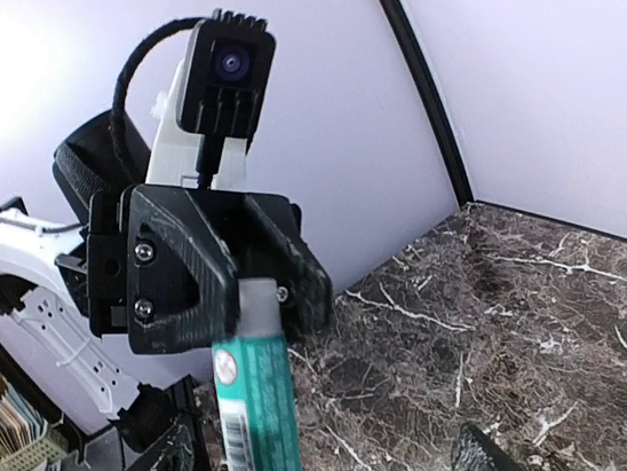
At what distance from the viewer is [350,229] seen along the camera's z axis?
78.1 cm

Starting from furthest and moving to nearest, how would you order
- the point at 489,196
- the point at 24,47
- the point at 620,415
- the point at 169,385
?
1. the point at 489,196
2. the point at 169,385
3. the point at 24,47
4. the point at 620,415

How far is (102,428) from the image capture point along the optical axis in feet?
2.18

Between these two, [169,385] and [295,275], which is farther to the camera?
[169,385]

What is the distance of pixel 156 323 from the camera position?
0.414 ft

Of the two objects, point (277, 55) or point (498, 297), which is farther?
point (277, 55)

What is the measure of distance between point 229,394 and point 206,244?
1.63 inches

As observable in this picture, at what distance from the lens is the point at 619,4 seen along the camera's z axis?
33.2 cm

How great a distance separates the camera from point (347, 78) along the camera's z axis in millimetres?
717

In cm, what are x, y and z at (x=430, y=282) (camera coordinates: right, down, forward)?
(20.2, 8.0, 65.2)

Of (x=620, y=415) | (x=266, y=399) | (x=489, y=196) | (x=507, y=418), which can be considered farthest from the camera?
(x=489, y=196)

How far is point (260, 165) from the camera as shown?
27.09 inches

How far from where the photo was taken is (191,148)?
0.558 feet

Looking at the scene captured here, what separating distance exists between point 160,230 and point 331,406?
46.1cm

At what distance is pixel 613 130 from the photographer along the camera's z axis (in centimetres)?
44.5

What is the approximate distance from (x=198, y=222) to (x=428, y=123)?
79.3cm

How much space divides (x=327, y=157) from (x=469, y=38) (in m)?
0.35

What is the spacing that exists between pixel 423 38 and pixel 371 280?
19.86 inches

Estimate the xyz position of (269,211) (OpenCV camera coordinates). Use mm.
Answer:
(-15, -8, 136)

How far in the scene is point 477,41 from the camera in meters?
0.60

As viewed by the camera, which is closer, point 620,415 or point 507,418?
point 620,415

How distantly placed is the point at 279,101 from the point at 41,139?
16.70 inches

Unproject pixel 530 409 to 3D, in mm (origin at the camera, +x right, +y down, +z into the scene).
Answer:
(242, 193, 362)
